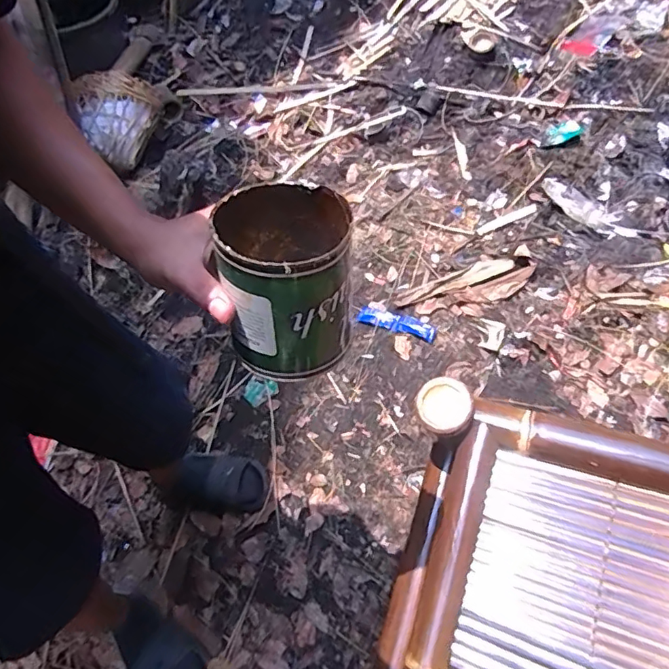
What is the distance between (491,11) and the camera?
1.931 metres

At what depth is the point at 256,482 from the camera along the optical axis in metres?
1.185

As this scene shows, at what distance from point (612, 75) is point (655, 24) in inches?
10.37

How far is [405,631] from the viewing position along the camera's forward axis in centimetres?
71.4

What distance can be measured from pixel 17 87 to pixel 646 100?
1.577 meters

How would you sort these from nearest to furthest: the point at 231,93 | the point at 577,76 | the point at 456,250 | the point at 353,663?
1. the point at 353,663
2. the point at 456,250
3. the point at 577,76
4. the point at 231,93

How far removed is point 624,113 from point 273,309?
1.521 m

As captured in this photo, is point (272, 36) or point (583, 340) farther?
point (272, 36)

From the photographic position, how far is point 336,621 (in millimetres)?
1056

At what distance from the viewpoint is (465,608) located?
659 millimetres

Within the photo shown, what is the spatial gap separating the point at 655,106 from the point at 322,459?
4.281 ft

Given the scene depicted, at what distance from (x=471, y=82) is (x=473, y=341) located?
3.351 ft

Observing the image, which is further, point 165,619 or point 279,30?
point 279,30

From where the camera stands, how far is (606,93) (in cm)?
150.9

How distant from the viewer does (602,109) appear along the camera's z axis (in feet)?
4.940

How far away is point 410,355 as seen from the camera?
1265 mm

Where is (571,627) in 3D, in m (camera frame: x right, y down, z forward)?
(0.276, 0.340, 0.614)

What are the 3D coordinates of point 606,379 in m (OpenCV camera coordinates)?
(0.598, 0.099, 1.160)

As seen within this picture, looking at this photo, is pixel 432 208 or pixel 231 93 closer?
pixel 432 208

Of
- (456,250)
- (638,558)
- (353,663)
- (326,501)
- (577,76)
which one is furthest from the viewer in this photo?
(577,76)

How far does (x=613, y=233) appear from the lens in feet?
4.422

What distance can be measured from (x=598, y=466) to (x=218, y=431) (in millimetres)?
924

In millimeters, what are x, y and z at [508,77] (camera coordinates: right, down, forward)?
(584, -863, 1770)
